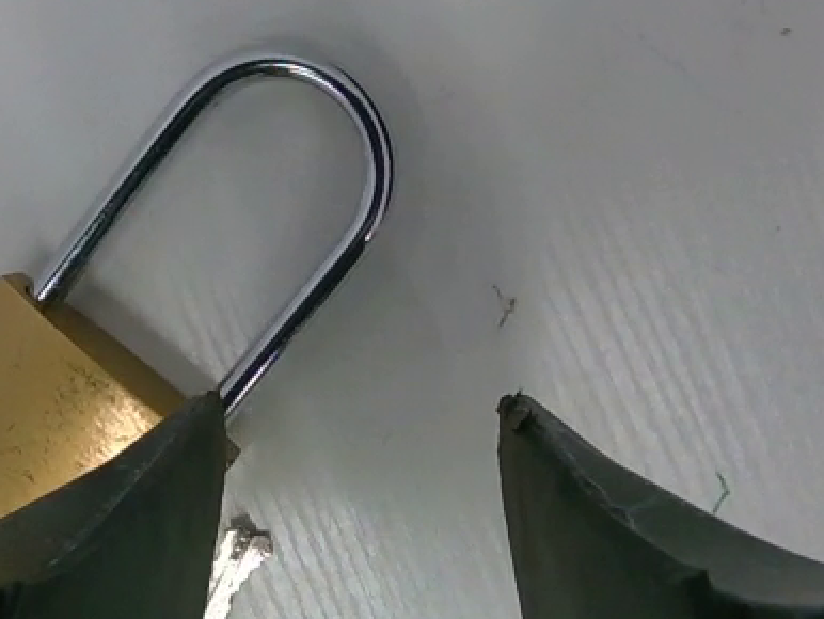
Question: whats the distance to the tall steel shackle at column 295, row 167 from the gripper fingers
I need it in inches.
Answer: 1.9

Question: Is the brass padlock at column 39, row 404 less than 5in from the gripper's fingertips? Write 1 for yes and 0 for no.
Answer: 1

